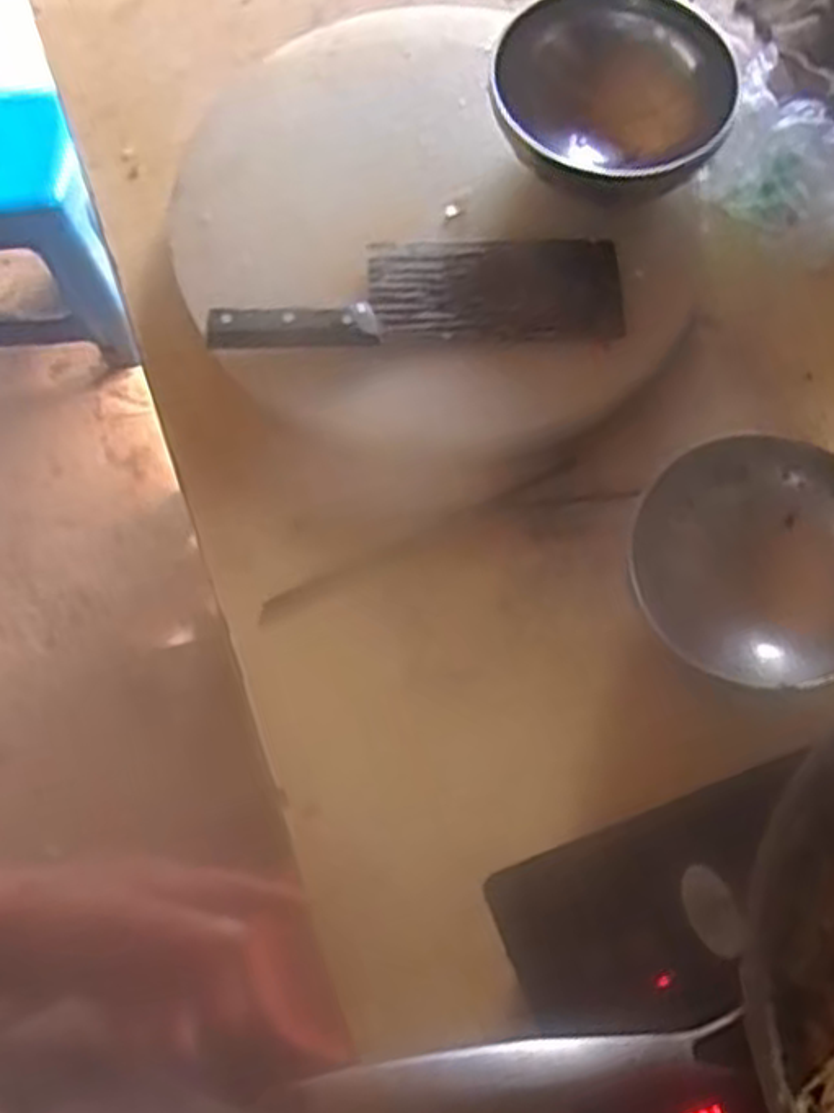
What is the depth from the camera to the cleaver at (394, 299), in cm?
76.3
